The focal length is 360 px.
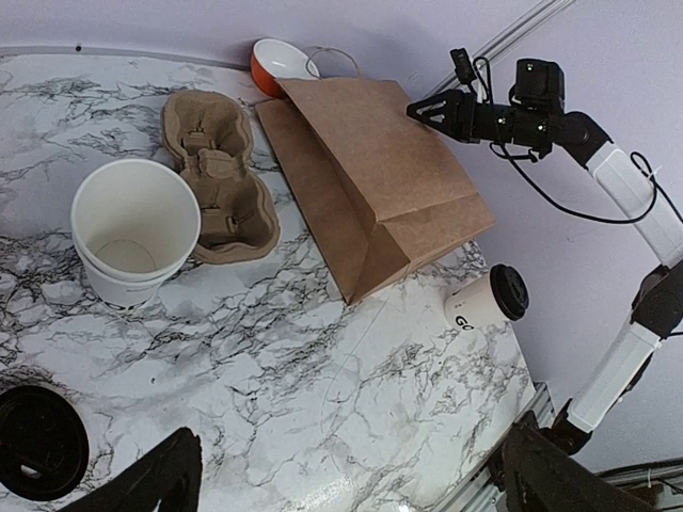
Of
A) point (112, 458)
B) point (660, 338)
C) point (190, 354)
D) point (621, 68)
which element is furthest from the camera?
point (621, 68)

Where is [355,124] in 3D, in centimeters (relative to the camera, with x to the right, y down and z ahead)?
(1.0, -18.3, 45.3)

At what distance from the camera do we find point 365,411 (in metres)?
0.398

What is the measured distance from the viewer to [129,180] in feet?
0.737

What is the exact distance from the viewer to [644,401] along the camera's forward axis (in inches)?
21.03

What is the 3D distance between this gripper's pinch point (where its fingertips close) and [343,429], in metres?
0.307

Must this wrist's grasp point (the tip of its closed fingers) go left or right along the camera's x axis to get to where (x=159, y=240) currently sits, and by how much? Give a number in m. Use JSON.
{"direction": "left", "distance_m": 0.160}

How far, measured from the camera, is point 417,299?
537 millimetres

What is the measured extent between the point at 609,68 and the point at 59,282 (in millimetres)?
926

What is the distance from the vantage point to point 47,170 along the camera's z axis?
0.893 ft

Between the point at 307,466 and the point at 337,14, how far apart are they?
0.644m

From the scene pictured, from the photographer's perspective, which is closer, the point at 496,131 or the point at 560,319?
the point at 496,131

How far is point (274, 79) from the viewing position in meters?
0.469

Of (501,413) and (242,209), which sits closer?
(242,209)

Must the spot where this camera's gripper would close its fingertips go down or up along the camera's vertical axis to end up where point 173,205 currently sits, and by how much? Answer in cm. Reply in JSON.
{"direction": "up", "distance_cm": 9.6}

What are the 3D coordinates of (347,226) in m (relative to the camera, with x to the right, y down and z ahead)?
(-0.001, -0.044, 0.431)

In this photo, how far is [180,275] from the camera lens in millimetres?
332

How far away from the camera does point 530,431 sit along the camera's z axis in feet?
0.268

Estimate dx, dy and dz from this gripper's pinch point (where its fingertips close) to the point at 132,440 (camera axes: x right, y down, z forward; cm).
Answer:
(-18.2, 9.6, 14.9)

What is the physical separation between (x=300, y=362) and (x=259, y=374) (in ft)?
0.165

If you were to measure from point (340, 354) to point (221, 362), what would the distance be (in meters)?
0.145

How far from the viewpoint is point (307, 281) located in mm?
427

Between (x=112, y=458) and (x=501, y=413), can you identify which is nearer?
(x=112, y=458)

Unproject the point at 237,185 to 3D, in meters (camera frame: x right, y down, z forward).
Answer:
(-0.118, -0.083, 0.367)

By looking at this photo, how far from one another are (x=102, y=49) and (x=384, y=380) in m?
0.603

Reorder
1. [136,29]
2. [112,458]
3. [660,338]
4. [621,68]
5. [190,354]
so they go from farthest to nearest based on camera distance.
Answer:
[621,68] → [136,29] → [660,338] → [190,354] → [112,458]

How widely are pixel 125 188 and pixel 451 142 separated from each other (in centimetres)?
76.1
